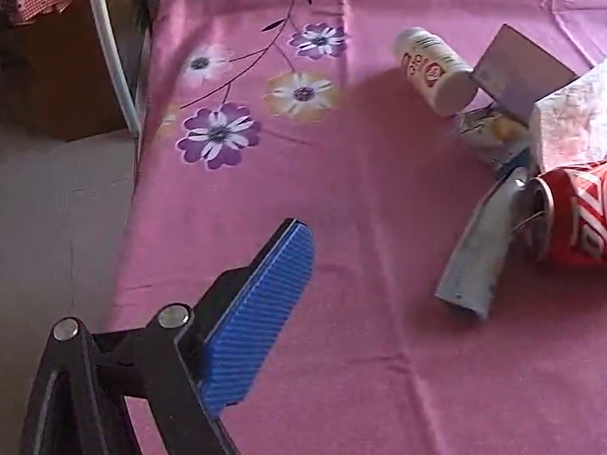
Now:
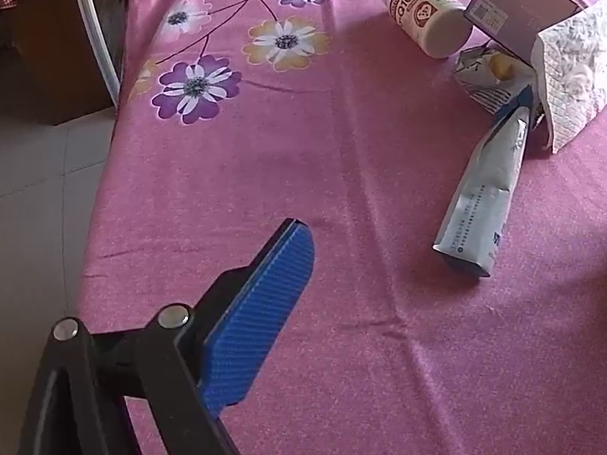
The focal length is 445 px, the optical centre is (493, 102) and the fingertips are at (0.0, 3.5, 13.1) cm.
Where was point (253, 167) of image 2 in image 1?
[272, 214]
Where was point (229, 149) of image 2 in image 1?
[250, 196]
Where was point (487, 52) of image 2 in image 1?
[490, 114]
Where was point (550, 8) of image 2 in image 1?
[548, 77]
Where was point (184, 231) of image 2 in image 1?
[208, 269]
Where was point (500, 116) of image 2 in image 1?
[500, 176]
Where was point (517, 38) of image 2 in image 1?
[518, 102]
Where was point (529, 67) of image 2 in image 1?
[528, 131]
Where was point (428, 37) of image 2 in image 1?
[436, 97]
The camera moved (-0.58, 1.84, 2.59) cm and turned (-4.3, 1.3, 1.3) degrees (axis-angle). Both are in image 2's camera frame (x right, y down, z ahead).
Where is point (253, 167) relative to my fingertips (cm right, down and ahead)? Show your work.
In image 1: (272, 214)
Lens distortion: too large to triangulate
Depth ≈ 23.7 cm
Right of the camera ≈ -14.4 cm
Down from the camera ≈ 3.9 cm
From the fingertips = (right, down, depth) − fingertips = (-14.4, 3.9, 23.7) − (0.0, 3.5, 13.1) = (-14.4, 0.4, 10.6) cm
Between the fingers? no
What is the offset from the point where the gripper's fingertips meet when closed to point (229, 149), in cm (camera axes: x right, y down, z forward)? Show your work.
In image 1: (250, 196)
Lens distortion: too large to triangulate
Depth ≈ 24.2 cm
Right of the camera ≈ -16.6 cm
Down from the camera ≈ 3.0 cm
From the fingertips = (right, down, depth) − fingertips = (-16.6, 3.0, 24.2) − (0.0, 3.5, 13.1) = (-16.6, -0.5, 11.1) cm
Between the fingers? no
